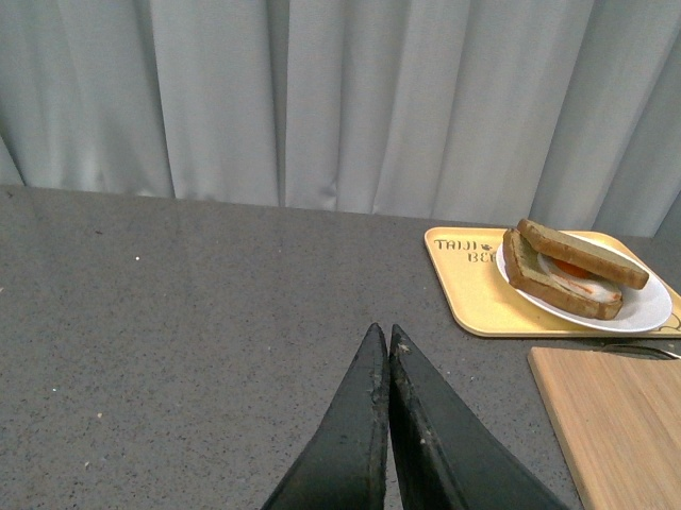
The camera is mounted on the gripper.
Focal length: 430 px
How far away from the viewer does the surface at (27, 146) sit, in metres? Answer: ~0.676 m.
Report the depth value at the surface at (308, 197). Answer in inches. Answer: ~27.2 in.
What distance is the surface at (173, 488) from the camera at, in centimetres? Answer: ~31.5 cm.
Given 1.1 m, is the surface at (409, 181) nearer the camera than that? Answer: Yes.
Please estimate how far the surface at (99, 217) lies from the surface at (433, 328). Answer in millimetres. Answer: ~527 mm.
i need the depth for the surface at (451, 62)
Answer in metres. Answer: ~0.558 m.
